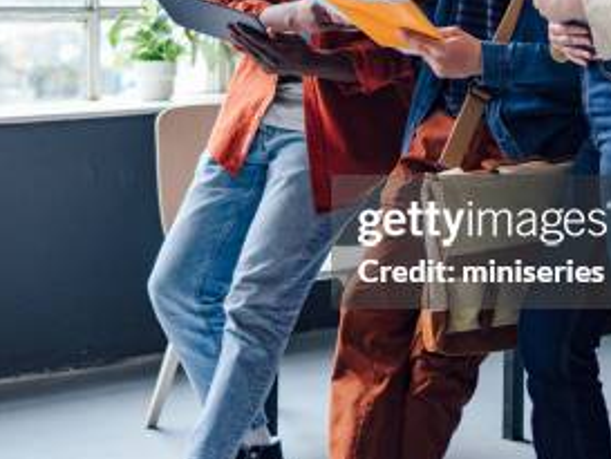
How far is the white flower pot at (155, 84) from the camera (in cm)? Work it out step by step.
Edge pixels: (132, 80), (175, 80)
True size ≈ 12.8 cm
Apparent size = 175 - 132 = 43 px
Focal length ≈ 1860 px
Depth = focal length * true size / apparent size = 1860 * 12.8 / 43 = 553.7 cm
